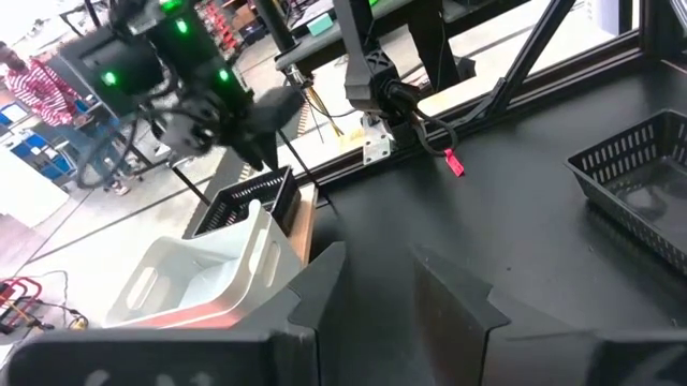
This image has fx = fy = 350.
Is the spot at x=484, y=103 in excess of 1100 millimetres from the lens? no
i need the depth for the spot at x=363, y=267
Measure in millimeters. Number only. 458
Estimate how far from the lens the spot at x=604, y=208 is. Measure in millimeters. Number only. 346
checking depth order, the spot at x=558, y=188 or the spot at x=9, y=243 nearer the camera? spot at x=558, y=188
How much distance separates the camera from the spot at x=115, y=268 (millimeters)? Number only. 2849
